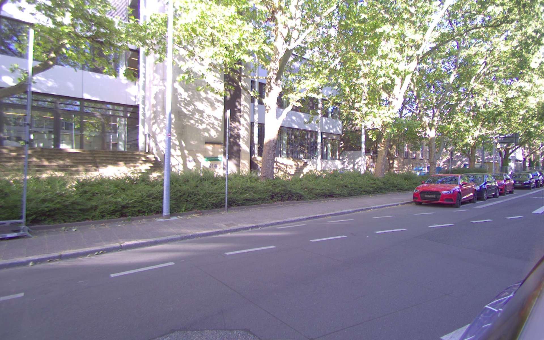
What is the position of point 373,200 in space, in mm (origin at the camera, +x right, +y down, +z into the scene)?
(4897, 1506, 13171)

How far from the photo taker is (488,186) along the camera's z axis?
15172mm

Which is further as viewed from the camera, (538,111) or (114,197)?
(538,111)

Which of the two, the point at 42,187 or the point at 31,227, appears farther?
the point at 42,187

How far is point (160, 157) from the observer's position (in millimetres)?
16460

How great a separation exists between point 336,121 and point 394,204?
73.8ft

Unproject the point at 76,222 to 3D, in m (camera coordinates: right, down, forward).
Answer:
(-4.58, 1.27, 6.70)

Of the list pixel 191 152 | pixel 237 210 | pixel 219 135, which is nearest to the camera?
pixel 237 210

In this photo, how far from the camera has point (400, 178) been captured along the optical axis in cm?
1746

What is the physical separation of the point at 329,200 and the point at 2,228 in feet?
34.7

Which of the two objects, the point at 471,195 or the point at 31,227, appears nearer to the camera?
the point at 31,227

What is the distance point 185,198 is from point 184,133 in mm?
8707

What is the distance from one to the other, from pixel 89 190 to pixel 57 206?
3.87 ft

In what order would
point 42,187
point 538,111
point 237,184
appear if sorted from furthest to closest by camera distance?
point 538,111, point 237,184, point 42,187

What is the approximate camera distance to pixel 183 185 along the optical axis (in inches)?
358

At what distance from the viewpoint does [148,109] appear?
17.2 m

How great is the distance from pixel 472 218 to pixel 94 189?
1117cm

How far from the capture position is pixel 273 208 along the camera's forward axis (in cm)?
980

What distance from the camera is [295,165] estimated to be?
2200cm

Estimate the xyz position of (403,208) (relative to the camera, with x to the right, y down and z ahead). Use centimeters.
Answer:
(549, 162, 1142)

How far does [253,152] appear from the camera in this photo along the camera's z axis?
833 inches

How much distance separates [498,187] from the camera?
1641cm

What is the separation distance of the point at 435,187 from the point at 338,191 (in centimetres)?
410
